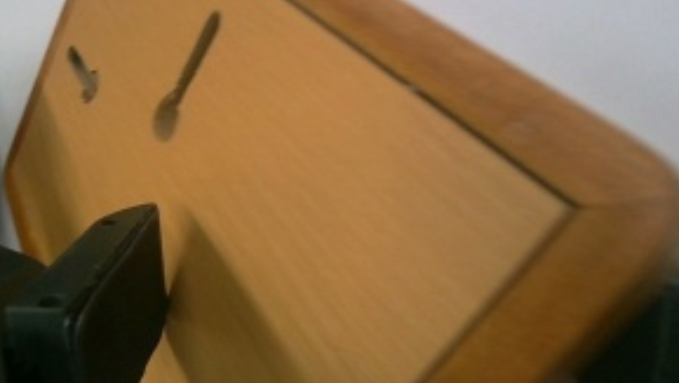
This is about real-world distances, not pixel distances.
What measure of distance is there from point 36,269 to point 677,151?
14.6 cm

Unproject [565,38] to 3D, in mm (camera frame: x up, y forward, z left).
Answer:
(40, 138, -59)

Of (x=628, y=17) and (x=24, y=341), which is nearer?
(x=24, y=341)

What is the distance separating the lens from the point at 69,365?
57 mm

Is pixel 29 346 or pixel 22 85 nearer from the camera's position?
pixel 29 346

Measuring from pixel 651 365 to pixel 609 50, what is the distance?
0.300ft

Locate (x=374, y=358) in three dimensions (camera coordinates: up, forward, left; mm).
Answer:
(-26, 81, -5)

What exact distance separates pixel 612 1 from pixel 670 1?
0.01m

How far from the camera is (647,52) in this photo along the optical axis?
0.13 metres

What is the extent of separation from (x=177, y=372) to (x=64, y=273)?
0.06m

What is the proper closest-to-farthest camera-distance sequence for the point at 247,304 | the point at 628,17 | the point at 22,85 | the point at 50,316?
the point at 50,316 → the point at 247,304 → the point at 628,17 → the point at 22,85

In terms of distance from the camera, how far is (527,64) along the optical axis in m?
0.14

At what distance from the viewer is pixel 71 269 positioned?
0.221ft

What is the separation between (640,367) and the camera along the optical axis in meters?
0.07

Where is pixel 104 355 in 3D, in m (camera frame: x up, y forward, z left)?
(-0.022, 0.064, 0.031)

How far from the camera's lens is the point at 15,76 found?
0.24 metres

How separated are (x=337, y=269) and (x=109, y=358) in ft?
0.13

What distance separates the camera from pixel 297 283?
0.09 metres

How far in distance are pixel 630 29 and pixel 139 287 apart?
13.0 cm

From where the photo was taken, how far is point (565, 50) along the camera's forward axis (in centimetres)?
13.7

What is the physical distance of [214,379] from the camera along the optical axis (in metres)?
0.10

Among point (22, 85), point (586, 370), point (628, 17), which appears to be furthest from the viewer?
point (22, 85)

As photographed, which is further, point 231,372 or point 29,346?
point 231,372
